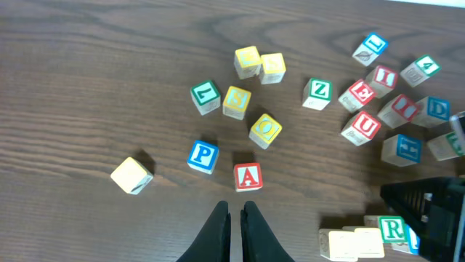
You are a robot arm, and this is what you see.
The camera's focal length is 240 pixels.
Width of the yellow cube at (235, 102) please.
30 mm

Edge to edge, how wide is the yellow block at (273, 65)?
30 mm

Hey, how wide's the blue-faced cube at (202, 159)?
33 mm

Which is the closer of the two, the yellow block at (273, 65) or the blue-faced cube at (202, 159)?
the blue-faced cube

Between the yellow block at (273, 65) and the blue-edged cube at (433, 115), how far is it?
223 mm

